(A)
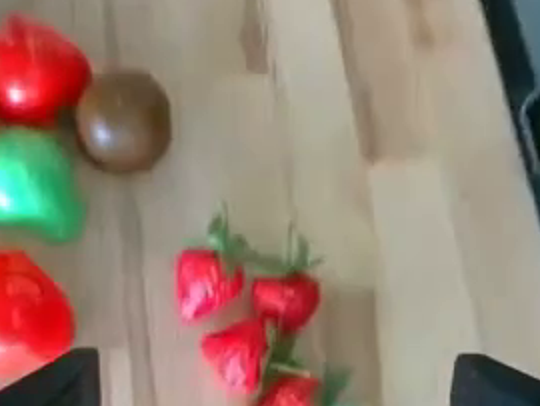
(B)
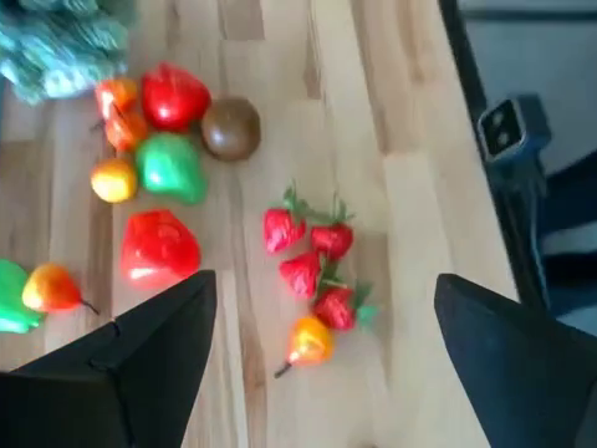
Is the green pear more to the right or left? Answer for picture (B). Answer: left
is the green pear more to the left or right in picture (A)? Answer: left
